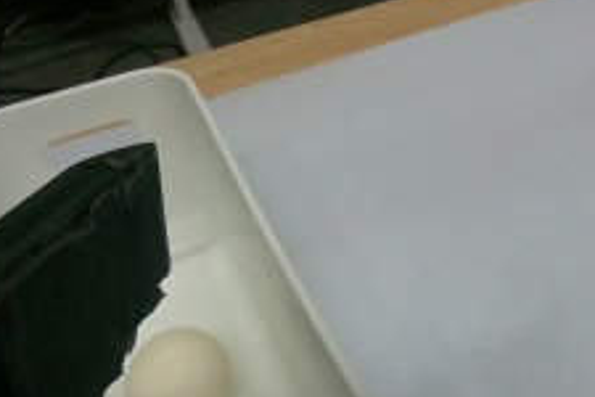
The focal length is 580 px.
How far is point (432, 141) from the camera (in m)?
0.364
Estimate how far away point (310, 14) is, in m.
1.790
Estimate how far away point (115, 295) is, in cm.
7.7
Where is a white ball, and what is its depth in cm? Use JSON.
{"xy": [178, 374], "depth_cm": 22.1}
